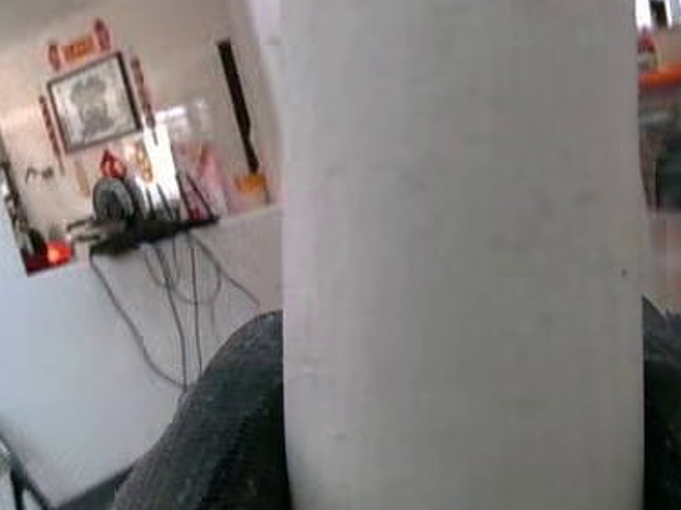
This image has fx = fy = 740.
The distance between the lens and the surface at (676,427) is 2.5 inches.
From the lens, the surface at (215,476) is about 2.4 inches away.
The straight-line distance between the surface at (551,351) and the surface at (298,378) is 0.8 inches.
The camera's distance to the surface at (298,378) comes out to 2.5 inches.
Along the camera's viewing axis, the surface at (551,351) is 2.3 inches out.
